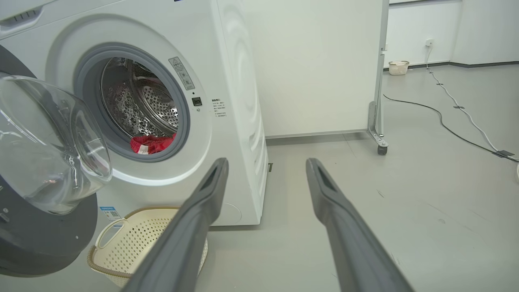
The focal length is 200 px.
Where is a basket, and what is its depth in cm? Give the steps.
Pixel: (134, 239)
Opposite edges: (102, 273), (149, 207)
Size in pixels = sqrt((149 - 102)^2 + (273 - 207)^2) = 81 px
Real size ≈ 23.6 cm
Depth = focal length * real size / size in pixels = 200 * 23.6 / 81 = 58.3 cm
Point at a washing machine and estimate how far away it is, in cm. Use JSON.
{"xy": [235, 101], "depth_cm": 49.1}
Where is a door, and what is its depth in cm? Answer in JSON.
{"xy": [36, 243], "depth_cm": 27.0}
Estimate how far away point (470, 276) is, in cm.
46.7
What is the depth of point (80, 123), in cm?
42.2
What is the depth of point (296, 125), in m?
1.121
